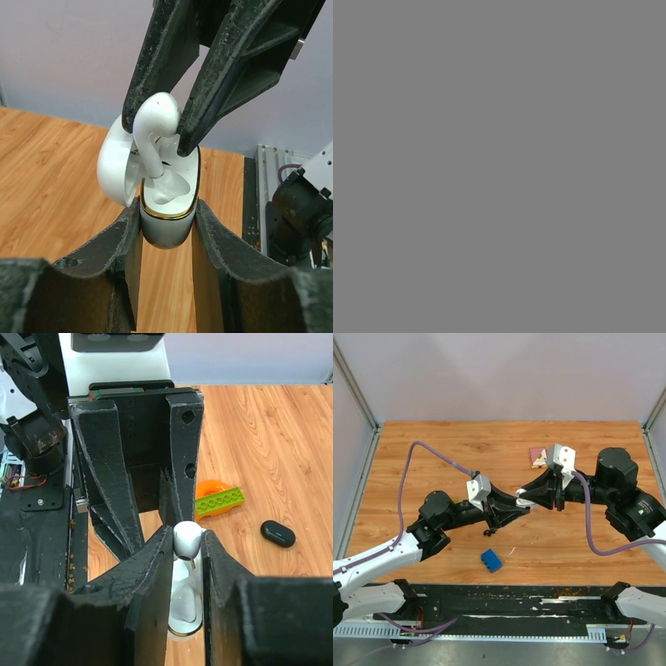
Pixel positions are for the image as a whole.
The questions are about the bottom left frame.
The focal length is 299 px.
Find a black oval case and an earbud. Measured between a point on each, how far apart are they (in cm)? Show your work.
Black oval case: pixel (277, 534), depth ~ 54.1 cm
Earbud: pixel (187, 538), depth ~ 13.4 cm
Gap in the image plane ~ 15.6 cm
Depth gap = 54.1 - 13.4 = 40.7 cm
Total distance = sqrt(gap in the image plane**2 + depth gap**2) = sqrt(15.6**2 + 40.7**2) = 43.6 cm
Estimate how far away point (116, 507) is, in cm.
16.5
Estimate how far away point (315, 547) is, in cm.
56.3
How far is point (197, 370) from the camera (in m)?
0.804
